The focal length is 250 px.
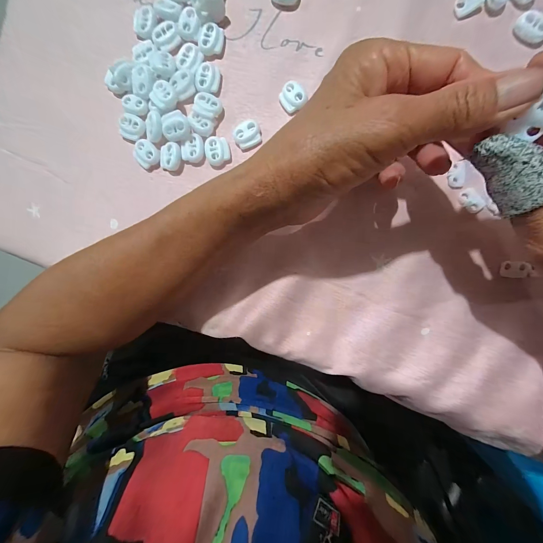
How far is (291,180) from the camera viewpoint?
0.12 metres

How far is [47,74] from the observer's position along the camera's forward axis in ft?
0.77

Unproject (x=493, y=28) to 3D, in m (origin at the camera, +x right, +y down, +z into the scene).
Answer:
(0.161, -0.176, 0.181)

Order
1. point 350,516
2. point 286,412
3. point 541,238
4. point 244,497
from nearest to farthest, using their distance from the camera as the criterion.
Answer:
point 541,238 → point 244,497 → point 350,516 → point 286,412

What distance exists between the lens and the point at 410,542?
165mm

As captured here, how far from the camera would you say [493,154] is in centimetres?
11.1

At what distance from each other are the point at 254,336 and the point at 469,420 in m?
0.18

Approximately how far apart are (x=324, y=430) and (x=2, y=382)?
0.769ft

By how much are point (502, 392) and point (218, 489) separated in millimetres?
216

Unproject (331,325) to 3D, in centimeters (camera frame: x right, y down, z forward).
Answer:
(4.8, 4.3, 20.2)

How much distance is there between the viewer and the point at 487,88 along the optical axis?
10.2cm

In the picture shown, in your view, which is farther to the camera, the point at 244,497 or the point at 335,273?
the point at 335,273

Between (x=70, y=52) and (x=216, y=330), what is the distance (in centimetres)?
30.7

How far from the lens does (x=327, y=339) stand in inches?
7.99

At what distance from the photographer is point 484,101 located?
103 millimetres

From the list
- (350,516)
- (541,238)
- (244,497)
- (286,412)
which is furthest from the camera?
(286,412)

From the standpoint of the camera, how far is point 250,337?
0.20 m

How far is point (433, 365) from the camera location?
0.632ft

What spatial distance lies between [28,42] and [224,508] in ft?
1.27

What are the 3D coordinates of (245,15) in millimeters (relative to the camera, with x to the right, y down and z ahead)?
(-20, -199, 194)

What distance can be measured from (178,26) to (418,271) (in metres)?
0.27

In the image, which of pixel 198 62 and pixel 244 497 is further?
pixel 198 62

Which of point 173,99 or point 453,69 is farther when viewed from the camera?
point 173,99
